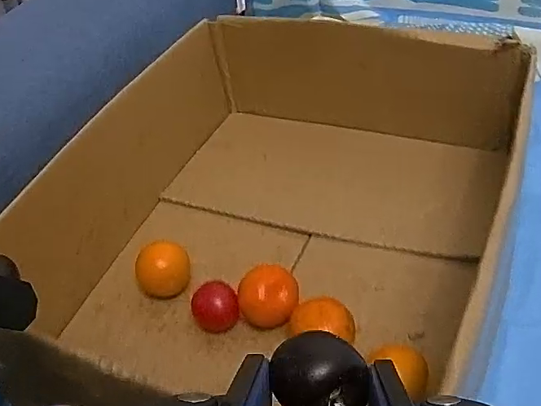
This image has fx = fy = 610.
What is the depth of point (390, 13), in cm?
73.4
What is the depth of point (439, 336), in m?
0.37
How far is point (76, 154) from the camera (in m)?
0.40
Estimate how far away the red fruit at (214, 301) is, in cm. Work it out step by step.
Actual span ≈ 3.3 cm
Edge pixels: (212, 280), (217, 331)
Span in the image = sqrt((217 - 212)^2 + (331 - 280)^2) = 51 px
Depth = focal length * actual span / span in the image = 610 * 3.3 / 51 = 39.5 cm
